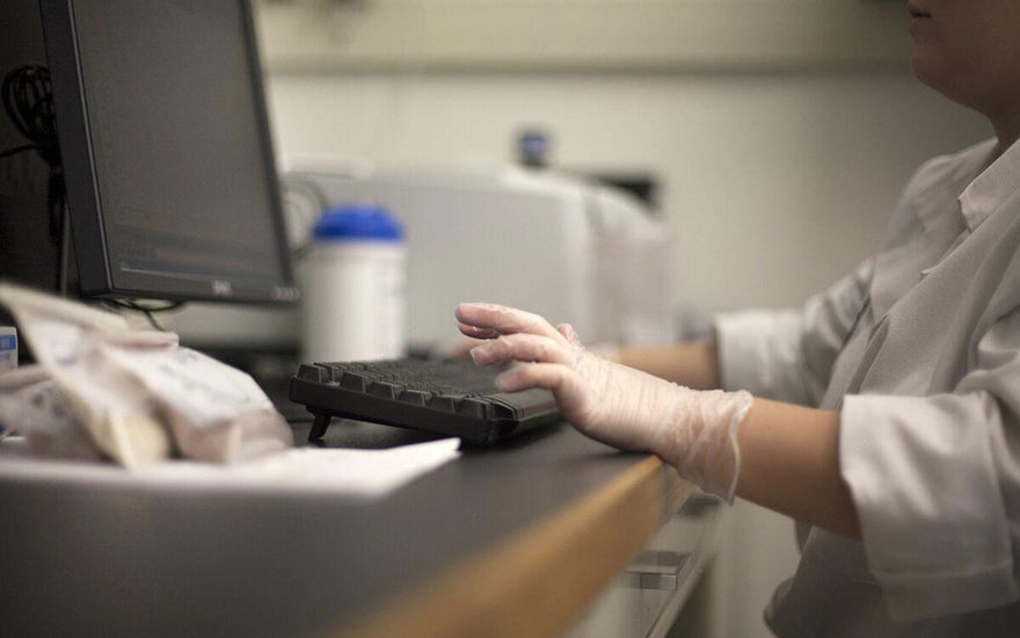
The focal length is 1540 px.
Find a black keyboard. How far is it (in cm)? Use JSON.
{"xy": [420, 398], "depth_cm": 101.0}
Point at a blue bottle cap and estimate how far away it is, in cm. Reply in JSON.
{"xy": [358, 224], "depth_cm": 154.4}
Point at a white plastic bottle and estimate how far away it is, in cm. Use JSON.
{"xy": [354, 287], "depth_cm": 154.5}
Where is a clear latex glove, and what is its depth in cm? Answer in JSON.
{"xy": [614, 394], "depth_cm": 99.8}
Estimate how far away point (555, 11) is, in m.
2.194
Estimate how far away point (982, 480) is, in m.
0.944
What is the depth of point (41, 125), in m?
1.164
